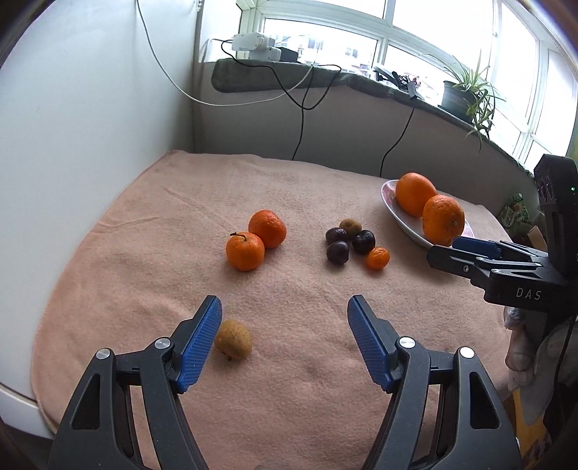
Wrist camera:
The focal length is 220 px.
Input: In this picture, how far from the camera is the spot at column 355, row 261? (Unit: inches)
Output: Measured from the camera, the spot at column 355, row 261 is 9.5 inches away.
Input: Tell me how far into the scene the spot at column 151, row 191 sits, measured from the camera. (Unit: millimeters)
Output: The range from the camera to the spot at column 151, row 191 is 283 millimeters.
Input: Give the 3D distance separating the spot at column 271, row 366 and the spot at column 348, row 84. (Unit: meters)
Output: The actual distance between the spot at column 271, row 366 and the spot at column 348, row 84 is close to 0.539 meters.
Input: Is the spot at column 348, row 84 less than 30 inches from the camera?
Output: Yes.
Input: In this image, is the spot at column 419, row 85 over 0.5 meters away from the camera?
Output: Yes.
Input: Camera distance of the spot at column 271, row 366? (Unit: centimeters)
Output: The z-distance from the camera to the spot at column 271, row 366 is 14.6 centimeters.
